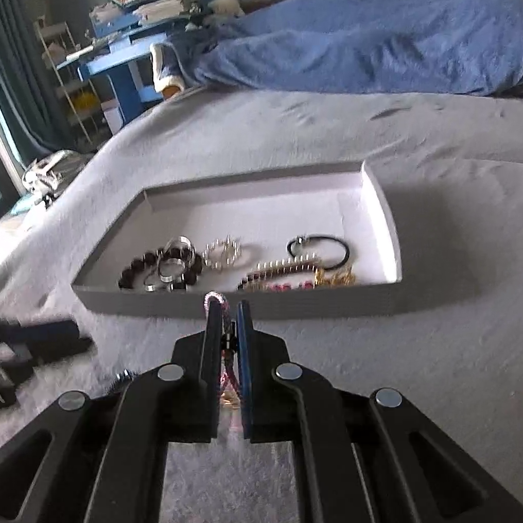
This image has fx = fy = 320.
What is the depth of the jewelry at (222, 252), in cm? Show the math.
Real span ≈ 4.1 cm
Endpoints: (203, 262), (240, 244)
Span in the image = √((240 - 203)² + (262 - 244)²) = 41 px
Distance from the camera = focal length × real span / span in the image = 320 × 4.1 / 41 = 32.0 cm
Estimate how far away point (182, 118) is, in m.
0.804
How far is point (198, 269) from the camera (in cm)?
30.4
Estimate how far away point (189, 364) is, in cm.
8.5
